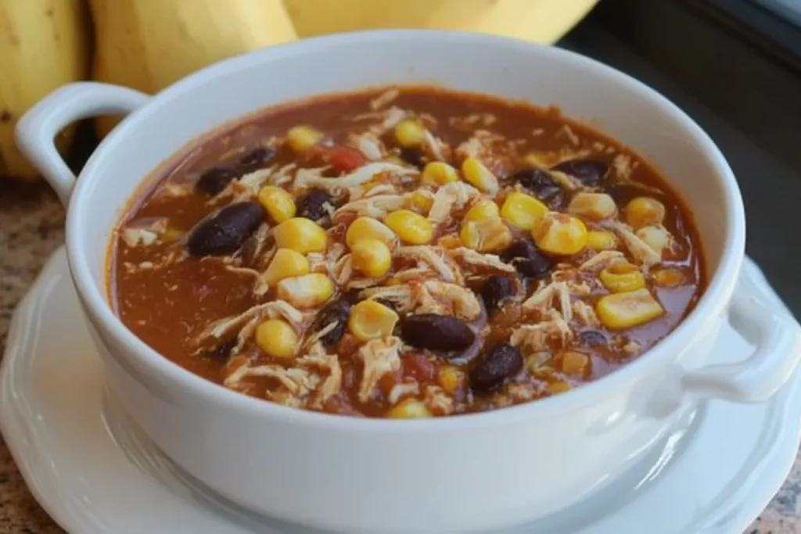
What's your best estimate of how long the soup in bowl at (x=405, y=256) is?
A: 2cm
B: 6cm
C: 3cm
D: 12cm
D
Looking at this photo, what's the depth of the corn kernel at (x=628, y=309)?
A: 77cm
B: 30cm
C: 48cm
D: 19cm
B
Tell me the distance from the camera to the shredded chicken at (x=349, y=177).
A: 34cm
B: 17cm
A
